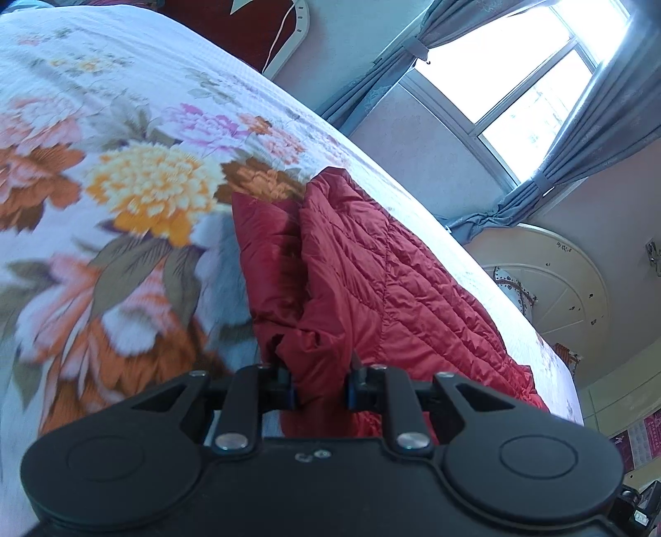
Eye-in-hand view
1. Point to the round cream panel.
x=558, y=289
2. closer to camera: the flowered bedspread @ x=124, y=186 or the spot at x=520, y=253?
flowered bedspread @ x=124, y=186
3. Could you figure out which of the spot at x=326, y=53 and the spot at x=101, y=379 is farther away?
spot at x=326, y=53
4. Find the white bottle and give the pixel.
Can't see any white bottle
